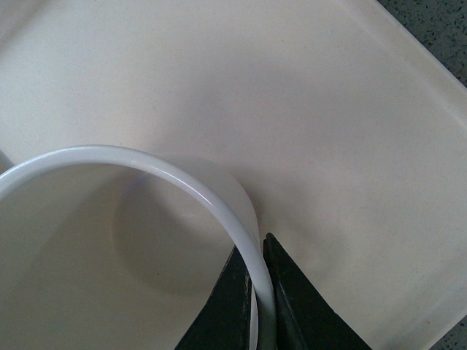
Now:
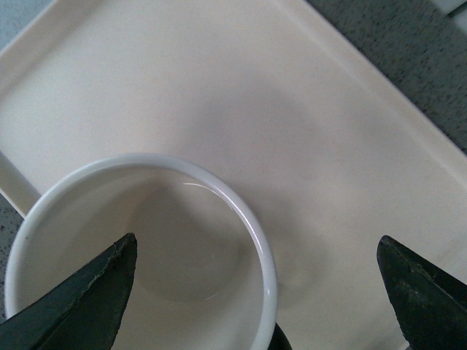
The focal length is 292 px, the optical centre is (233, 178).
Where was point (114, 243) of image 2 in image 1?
on the gripper
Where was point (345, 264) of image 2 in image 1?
[364, 252]
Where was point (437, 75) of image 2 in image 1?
out of view
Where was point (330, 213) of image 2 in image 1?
[348, 196]
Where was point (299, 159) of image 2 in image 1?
[313, 135]
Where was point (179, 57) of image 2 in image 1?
[176, 22]
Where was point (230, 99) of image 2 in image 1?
[234, 68]
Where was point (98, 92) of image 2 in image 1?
[87, 63]
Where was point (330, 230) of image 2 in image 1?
[347, 214]
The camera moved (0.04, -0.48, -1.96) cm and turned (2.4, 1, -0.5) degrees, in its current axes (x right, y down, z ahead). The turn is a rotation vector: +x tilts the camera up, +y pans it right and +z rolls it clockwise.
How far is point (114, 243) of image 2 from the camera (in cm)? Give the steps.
Match in image 1: it moves with the camera, so can't triangulate
Estimated depth ≈ 9.1 cm
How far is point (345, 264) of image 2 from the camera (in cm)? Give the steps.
Match in image 1: (364, 252)
Lens distortion: small
Corrected for the turn = (364, 252) rotated by (-2.4, -1, 0.5) degrees = (359, 266)
Parallax in x = 359 - 345 = 14 px
Pixels from centre = 359 - 233 = 126 px
Depth = (focal length * move right - pixels from centre * move ahead) / parallax = (292 * 0.04 - 126 * (-1.96)) / 14 = (11.68 - (-246.96)) / 14 = 258.64 / 14 = 18.5 cm
